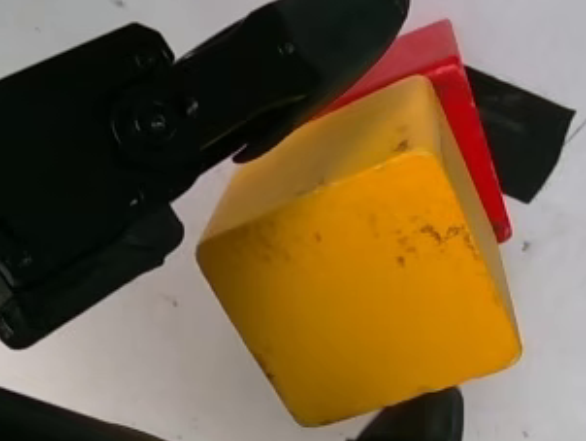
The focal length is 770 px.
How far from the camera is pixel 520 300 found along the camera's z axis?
244mm

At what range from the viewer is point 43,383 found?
0.936ft

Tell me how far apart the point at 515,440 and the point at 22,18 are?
0.698 ft

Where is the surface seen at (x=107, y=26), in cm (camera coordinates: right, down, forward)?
(-5.4, -5.5, 22.4)

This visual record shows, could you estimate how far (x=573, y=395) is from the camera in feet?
0.84

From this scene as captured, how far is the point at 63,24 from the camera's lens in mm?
225

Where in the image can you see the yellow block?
(363, 278)

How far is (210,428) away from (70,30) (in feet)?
0.49

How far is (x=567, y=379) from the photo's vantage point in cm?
25.4

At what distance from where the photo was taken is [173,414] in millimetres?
283

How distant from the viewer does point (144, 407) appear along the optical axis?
11.17 inches

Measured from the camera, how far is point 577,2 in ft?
0.68

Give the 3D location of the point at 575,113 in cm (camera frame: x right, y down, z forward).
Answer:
(7.7, -2.9, 21.8)

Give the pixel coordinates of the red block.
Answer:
(449, 92)
